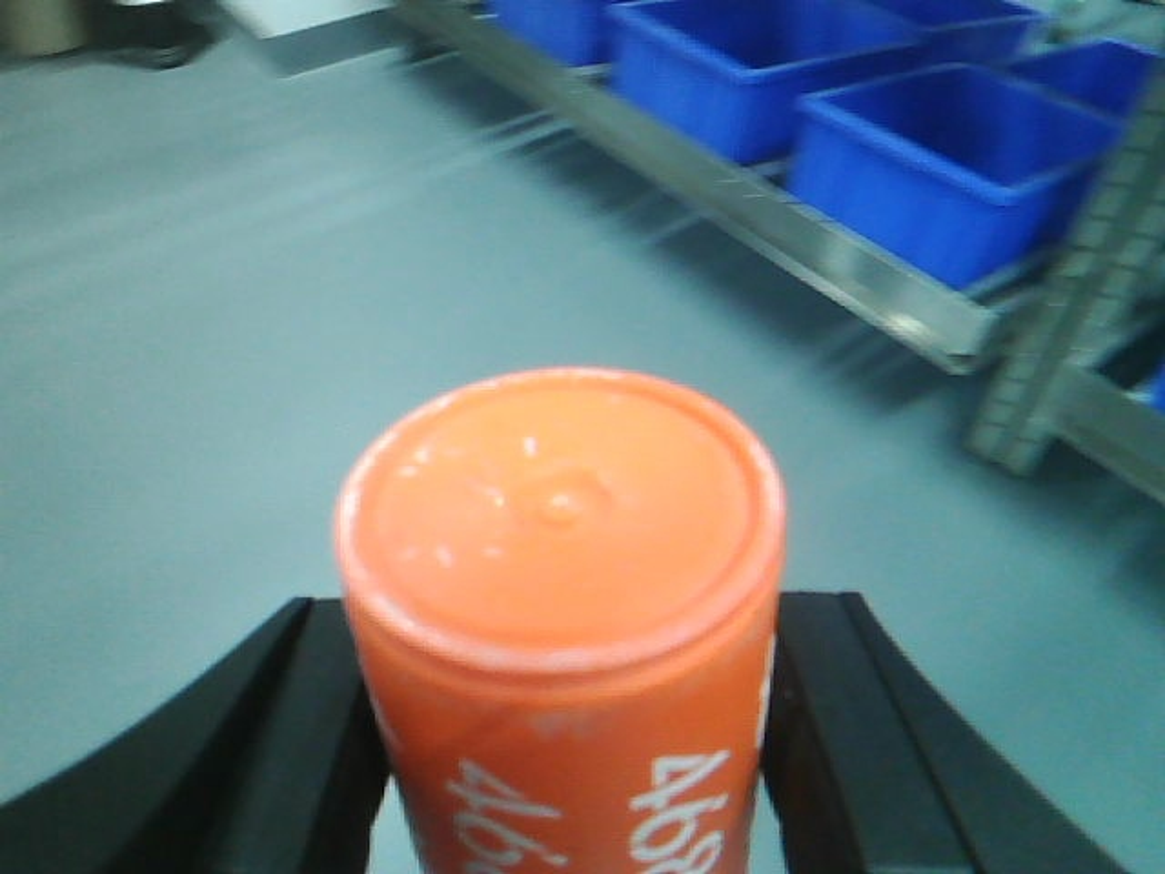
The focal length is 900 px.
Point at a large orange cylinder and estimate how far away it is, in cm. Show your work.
Position in the image: (563, 603)
Opposite edges: (348, 620), (776, 620)
Span in pixels = 776 - 348 = 428 px
Actual span ~ 4.5 cm
Depth = focal length * actual span / span in pixels = 900 * 4.5 / 428 = 9.5 cm
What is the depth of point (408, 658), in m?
0.088
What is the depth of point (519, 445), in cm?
10.6
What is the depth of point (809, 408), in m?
1.614
